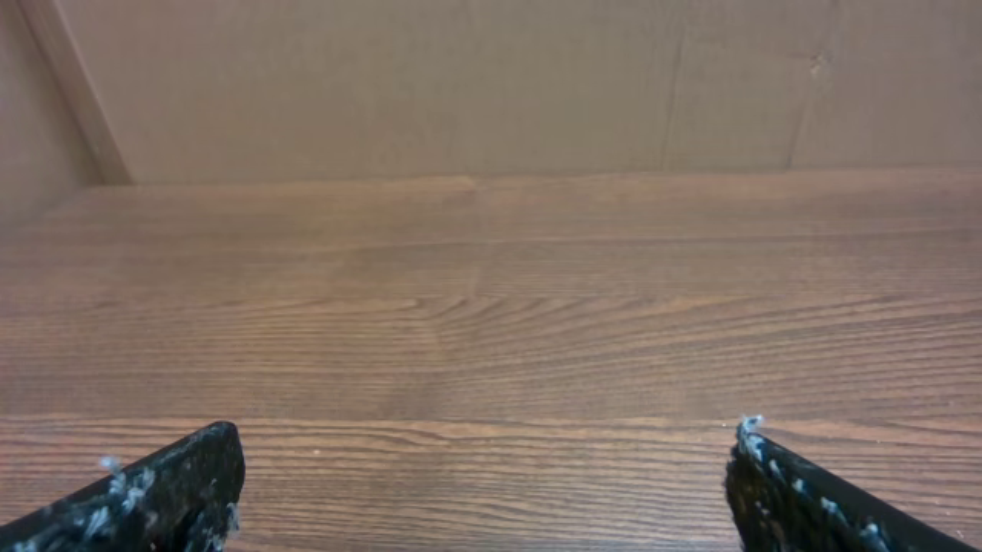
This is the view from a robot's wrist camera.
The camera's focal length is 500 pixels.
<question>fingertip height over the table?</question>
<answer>About 15.4 cm</answer>
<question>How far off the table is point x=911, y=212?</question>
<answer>About 0.0 cm</answer>
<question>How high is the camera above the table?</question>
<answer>About 23.4 cm</answer>
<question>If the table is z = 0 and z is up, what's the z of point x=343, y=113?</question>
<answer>About 8.0 cm</answer>
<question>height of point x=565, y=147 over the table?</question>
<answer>About 3.1 cm</answer>
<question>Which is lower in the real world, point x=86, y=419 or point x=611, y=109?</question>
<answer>Point x=86, y=419</answer>
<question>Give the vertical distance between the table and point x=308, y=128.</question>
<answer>About 6.4 cm</answer>
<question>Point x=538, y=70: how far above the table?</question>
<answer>About 11.9 cm</answer>
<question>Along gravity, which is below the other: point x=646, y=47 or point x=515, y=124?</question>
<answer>Point x=515, y=124</answer>
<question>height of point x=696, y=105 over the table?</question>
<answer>About 7.6 cm</answer>
